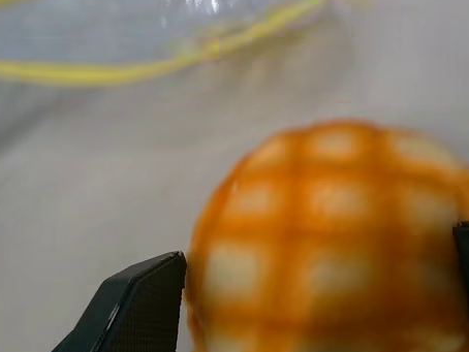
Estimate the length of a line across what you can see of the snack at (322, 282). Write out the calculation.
True size ≈ 6.0 cm
Edge pixels: (187, 279), (461, 286)
Size in the image = √((461 - 187)² + (286 - 279)²) = 274 px
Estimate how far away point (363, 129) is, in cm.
9.9
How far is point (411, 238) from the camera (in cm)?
8.3
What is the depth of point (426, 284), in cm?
8.1
